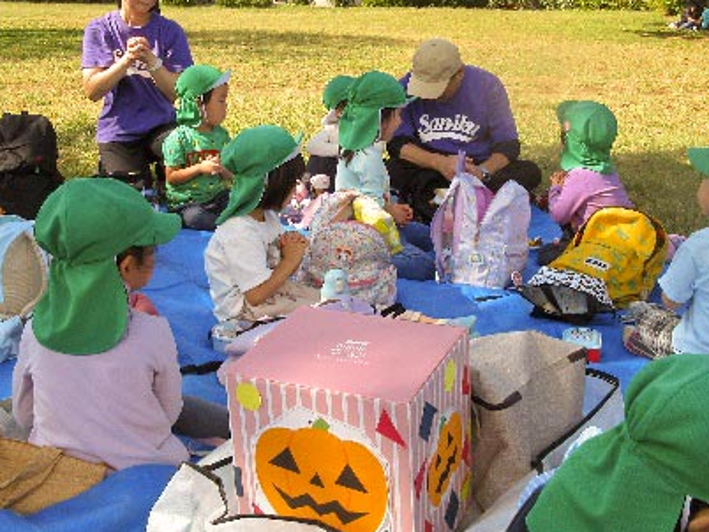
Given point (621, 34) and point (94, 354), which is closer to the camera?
point (94, 354)

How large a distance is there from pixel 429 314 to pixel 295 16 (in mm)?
24920

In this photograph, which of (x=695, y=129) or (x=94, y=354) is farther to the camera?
(x=695, y=129)

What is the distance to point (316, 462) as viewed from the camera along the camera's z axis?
2344mm

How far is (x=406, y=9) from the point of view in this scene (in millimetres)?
33606

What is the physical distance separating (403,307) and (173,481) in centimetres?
211

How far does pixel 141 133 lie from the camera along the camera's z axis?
6098 millimetres

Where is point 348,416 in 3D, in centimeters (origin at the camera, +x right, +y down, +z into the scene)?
(-2, 35, 225)

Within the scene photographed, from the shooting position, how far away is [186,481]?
8.42 ft

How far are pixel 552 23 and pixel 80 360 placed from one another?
86.1ft

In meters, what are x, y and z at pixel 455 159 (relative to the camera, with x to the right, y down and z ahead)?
(0.61, -0.64, 5.65)

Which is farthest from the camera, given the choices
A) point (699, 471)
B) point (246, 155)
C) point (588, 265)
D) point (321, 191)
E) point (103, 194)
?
point (321, 191)

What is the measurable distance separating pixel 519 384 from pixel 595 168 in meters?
2.75

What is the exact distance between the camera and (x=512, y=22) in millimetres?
27937

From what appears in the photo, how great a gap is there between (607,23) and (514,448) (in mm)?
26584

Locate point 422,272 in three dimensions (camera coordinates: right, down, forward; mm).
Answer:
(365, 29, 5139)

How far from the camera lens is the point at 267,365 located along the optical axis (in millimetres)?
2380

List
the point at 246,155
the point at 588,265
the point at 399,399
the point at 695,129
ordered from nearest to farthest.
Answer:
the point at 399,399 < the point at 246,155 < the point at 588,265 < the point at 695,129

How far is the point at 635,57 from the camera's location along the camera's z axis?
17599 millimetres

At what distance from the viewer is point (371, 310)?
415cm

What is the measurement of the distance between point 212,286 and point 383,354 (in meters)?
1.81

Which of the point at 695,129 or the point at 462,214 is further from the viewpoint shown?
the point at 695,129

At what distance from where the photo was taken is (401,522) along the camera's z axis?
2298mm
